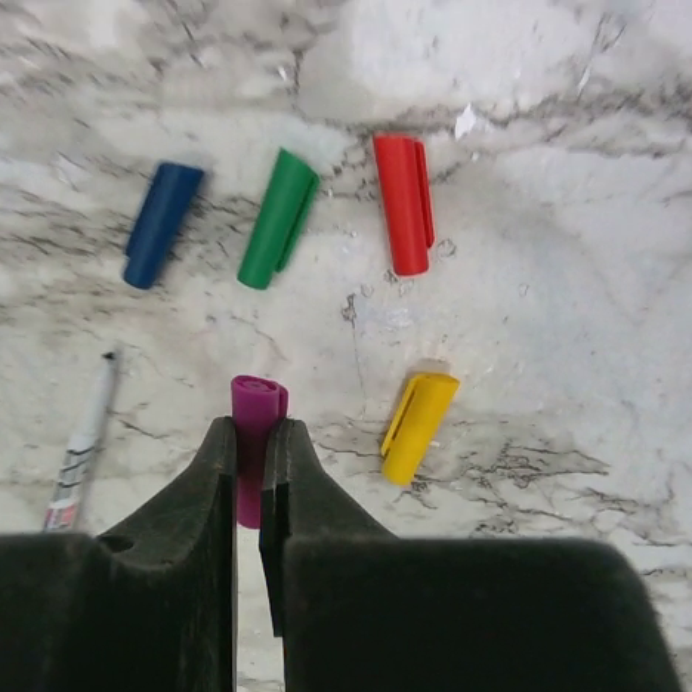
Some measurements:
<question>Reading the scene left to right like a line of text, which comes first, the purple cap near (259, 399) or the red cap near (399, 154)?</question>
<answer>The purple cap</answer>
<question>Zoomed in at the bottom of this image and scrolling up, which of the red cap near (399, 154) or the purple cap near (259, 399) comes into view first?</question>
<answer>The purple cap</answer>
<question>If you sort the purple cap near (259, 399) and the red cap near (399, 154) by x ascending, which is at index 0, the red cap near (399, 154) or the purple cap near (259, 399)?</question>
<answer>The purple cap</answer>
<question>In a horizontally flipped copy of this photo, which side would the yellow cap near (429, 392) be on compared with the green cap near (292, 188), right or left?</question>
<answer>Left</answer>
